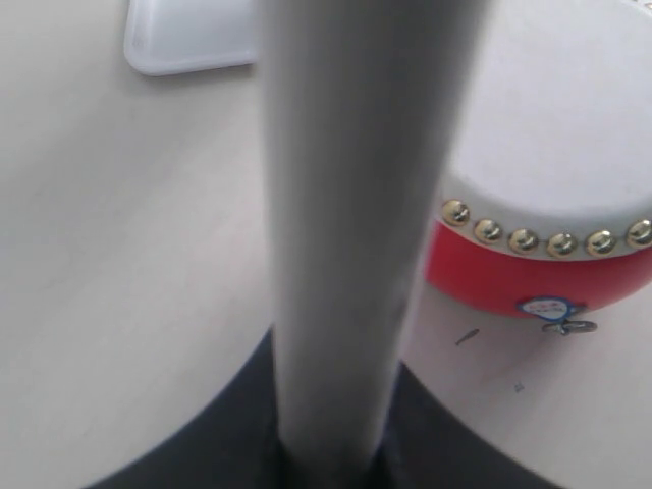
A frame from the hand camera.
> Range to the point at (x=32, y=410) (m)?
~0.272 m
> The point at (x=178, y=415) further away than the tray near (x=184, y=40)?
no
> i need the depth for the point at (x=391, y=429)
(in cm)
~7.3 cm
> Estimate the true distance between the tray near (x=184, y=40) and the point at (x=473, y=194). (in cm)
~27.1 cm
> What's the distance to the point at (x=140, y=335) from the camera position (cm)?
~27.9 cm
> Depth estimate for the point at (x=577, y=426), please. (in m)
~0.230 m
